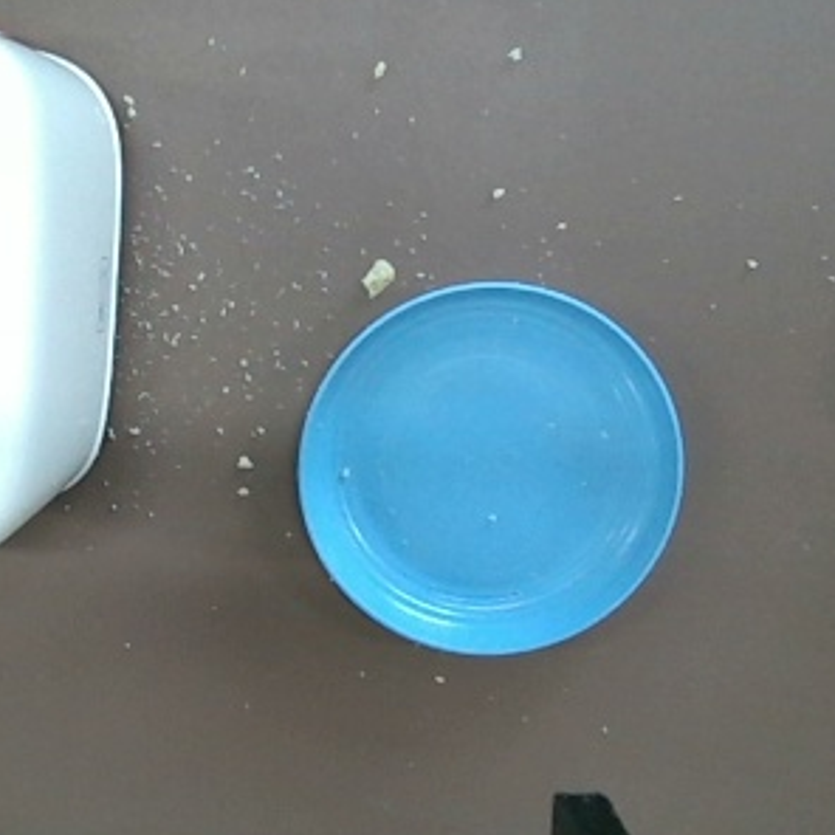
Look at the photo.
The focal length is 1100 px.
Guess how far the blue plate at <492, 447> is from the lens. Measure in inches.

The range from the camera to the blue plate at <492, 447> is 23.0in.

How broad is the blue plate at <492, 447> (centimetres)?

The blue plate at <492, 447> is roughly 19.7cm across.

